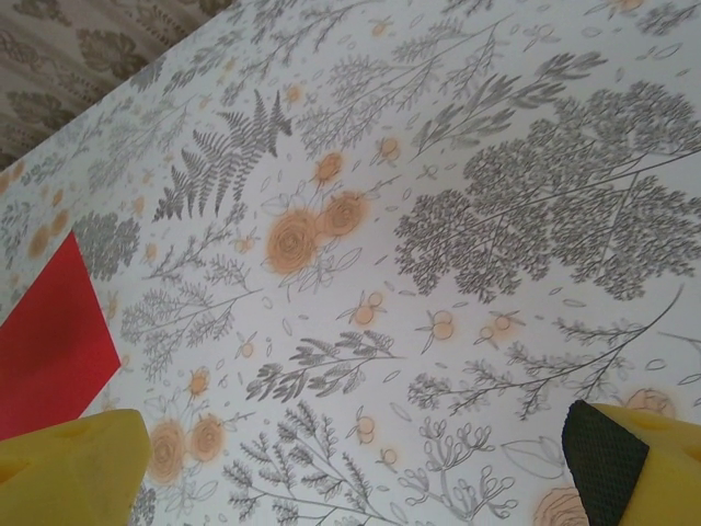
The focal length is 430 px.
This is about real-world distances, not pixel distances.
Q: distance between pixel [478, 91] and pixel [80, 329]?
approximately 392 millimetres
Which is closest to the camera between pixel [375, 389] and pixel [25, 456]?
pixel [25, 456]
How far off is pixel [439, 357] from whoever took this picture?
approximately 220 millimetres
what is distance between pixel [518, 182] and pixel [375, 389]
approximately 134 millimetres
Roughly how far is pixel [45, 71] from pixel [439, 357] in the actual scene?
approximately 523 millimetres
Give the depth of pixel [518, 182] relative to the camera.
approximately 224 millimetres
